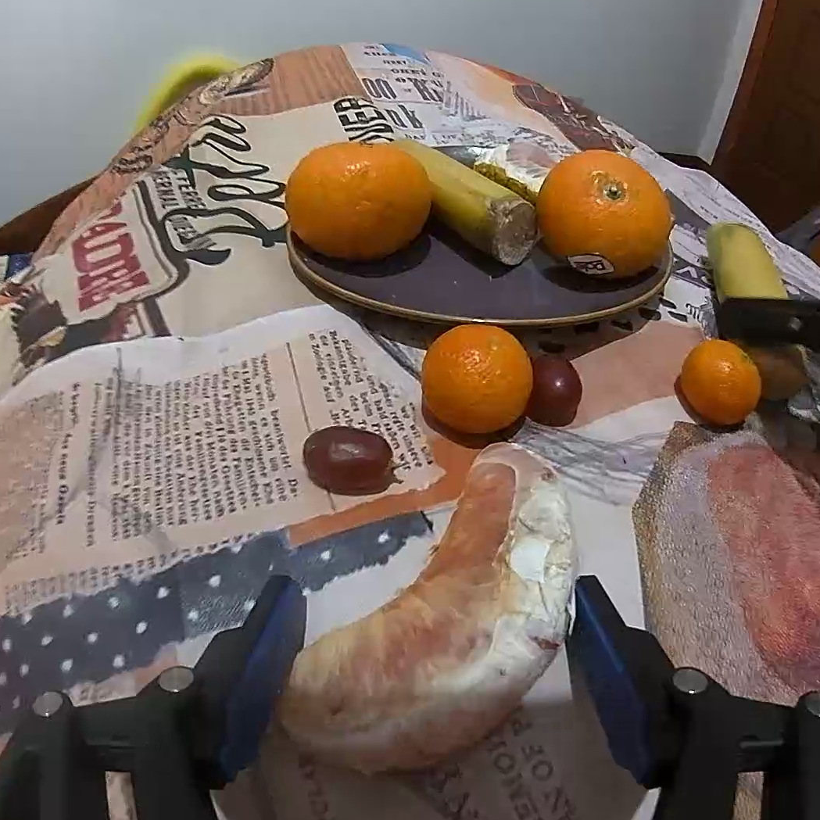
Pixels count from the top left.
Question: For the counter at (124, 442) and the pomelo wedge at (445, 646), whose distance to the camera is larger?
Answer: the counter

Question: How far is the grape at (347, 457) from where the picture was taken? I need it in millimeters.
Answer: 135 millimeters

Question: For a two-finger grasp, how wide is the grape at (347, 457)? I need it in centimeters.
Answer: 2.6 centimeters

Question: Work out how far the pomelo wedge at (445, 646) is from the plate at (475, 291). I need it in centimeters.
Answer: 15.4 centimeters

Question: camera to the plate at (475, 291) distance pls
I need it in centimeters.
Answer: 19.8 centimeters

